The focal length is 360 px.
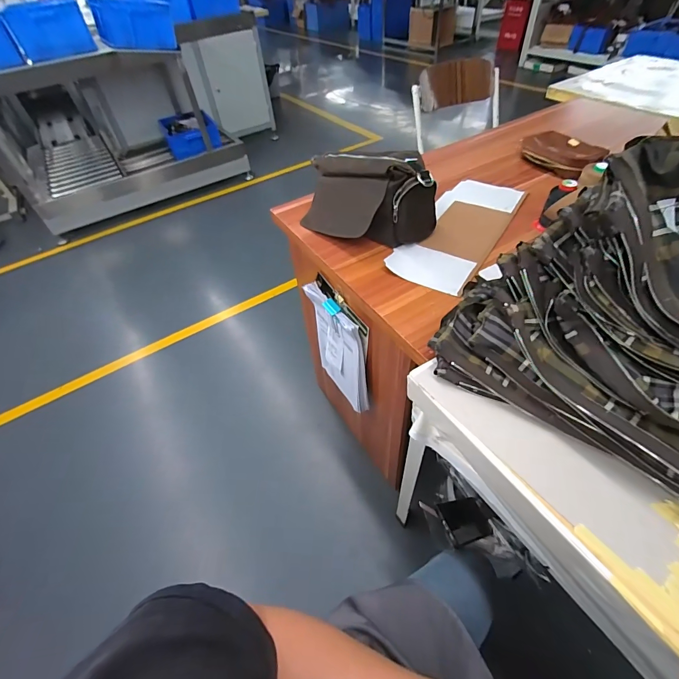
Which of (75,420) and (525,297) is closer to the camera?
(525,297)

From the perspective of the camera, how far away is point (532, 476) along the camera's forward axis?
1.450 feet

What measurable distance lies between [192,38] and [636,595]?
293.7 centimetres

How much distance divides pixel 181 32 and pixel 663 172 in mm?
2639

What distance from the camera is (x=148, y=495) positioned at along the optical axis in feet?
6.04

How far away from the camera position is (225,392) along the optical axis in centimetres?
202.6

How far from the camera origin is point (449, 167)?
3.402ft

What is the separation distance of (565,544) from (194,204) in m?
2.75

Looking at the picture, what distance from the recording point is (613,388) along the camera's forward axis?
406 mm

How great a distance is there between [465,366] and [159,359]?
1.73m

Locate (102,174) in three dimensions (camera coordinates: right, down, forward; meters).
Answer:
(-1.468, -1.026, 2.208)

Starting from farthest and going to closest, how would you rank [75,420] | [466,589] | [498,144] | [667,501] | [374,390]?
[75,420], [498,144], [374,390], [466,589], [667,501]

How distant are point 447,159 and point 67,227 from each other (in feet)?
7.20

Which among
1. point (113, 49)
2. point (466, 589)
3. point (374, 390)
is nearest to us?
point (466, 589)

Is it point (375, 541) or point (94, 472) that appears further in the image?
point (94, 472)

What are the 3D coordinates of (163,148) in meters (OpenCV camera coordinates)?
(-1.188, -1.287, 2.397)

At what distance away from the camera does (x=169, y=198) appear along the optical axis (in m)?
2.42

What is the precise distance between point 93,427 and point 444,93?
7.097 feet

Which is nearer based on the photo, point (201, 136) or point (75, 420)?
point (75, 420)

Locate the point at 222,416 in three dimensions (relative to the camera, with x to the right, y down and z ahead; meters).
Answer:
(-0.661, 0.433, 2.009)

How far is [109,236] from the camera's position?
2.32 metres

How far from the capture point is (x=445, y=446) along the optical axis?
0.58 meters

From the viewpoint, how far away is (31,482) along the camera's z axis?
1.51 meters
